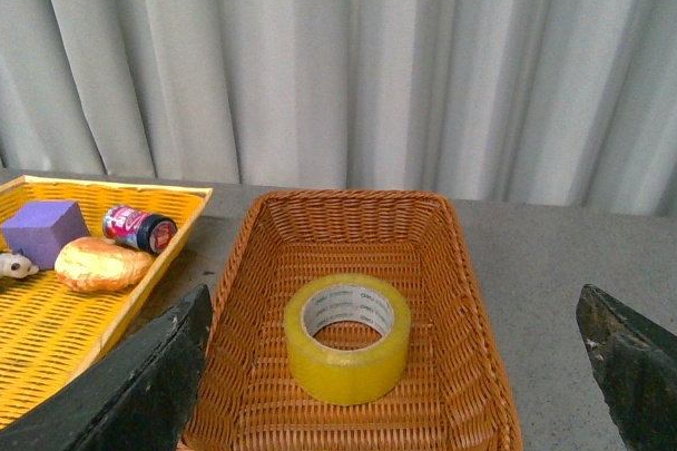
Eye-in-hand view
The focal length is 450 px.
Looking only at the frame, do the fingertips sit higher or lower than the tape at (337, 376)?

Higher

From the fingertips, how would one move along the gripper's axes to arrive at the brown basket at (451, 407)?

Right by 7.5 centimetres, down by 25.8 centimetres and forward by 14.9 centimetres

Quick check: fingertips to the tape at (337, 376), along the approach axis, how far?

15.3 centimetres

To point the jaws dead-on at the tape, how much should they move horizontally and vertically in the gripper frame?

Left by 1.7 centimetres and down by 22.6 centimetres

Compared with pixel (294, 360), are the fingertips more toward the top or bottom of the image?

Top

